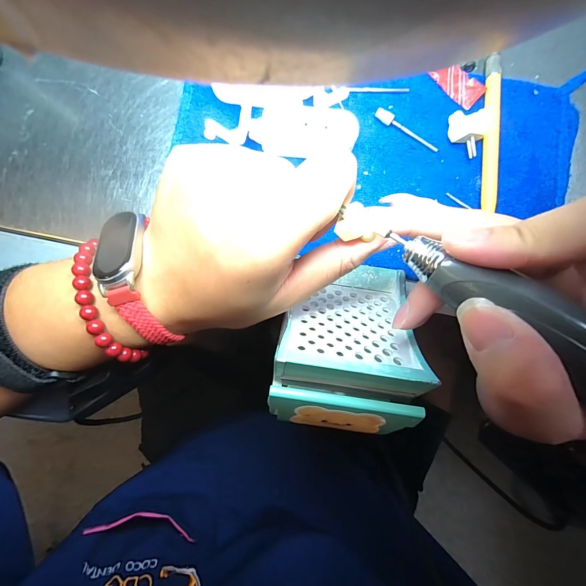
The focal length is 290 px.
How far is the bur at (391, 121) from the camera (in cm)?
19.6
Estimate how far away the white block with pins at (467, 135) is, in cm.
19.3
